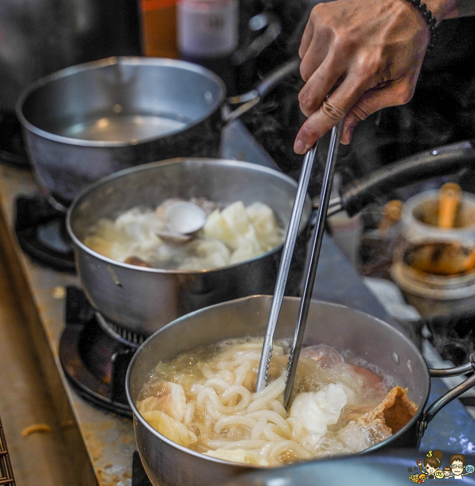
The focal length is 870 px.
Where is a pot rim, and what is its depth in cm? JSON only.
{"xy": [248, 465], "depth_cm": 47.9}
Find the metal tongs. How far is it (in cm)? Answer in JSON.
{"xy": [309, 264], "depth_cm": 56.4}
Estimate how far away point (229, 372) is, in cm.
58.7
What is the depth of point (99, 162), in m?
0.801
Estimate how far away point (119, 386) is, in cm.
66.3
